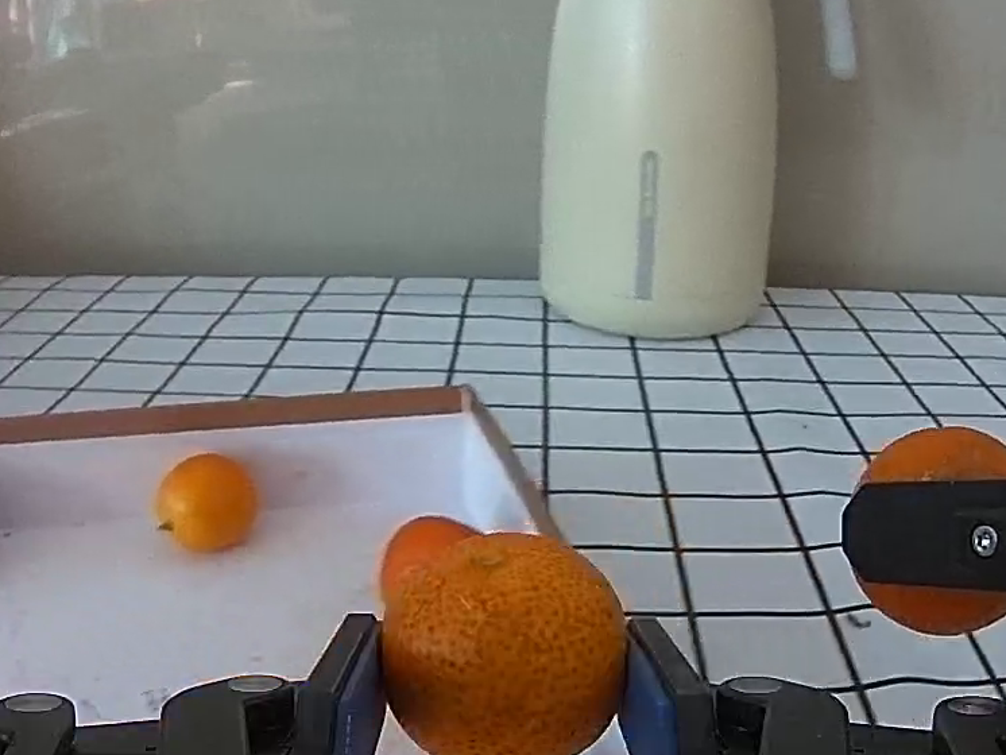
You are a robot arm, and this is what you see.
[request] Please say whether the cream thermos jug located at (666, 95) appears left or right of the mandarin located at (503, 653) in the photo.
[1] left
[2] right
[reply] 2
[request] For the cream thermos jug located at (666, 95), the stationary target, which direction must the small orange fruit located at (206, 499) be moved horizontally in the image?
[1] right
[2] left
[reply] 1
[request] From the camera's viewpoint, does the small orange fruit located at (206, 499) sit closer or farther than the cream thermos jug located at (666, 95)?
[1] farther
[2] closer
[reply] 2
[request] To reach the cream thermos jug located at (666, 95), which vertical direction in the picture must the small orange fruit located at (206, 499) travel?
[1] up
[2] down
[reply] 1
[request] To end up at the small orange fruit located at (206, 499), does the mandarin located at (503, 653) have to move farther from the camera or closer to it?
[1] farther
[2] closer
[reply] 1
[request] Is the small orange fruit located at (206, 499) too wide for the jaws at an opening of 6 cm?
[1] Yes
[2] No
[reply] 2
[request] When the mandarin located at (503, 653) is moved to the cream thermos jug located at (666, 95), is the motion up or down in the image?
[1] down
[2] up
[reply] 2
